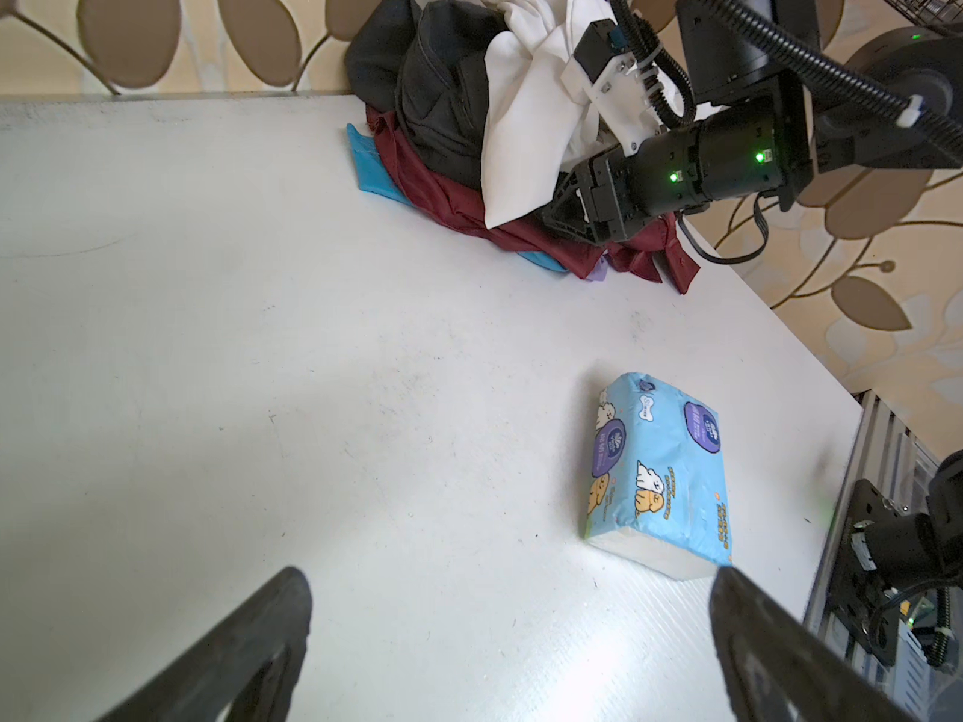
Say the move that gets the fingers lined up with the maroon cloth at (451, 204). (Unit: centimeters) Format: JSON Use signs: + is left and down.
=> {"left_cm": 6.2, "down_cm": -3.1}
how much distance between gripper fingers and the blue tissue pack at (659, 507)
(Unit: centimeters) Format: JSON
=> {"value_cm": 22.7}
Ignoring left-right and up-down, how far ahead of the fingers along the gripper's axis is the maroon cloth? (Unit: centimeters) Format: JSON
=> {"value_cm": 40.1}
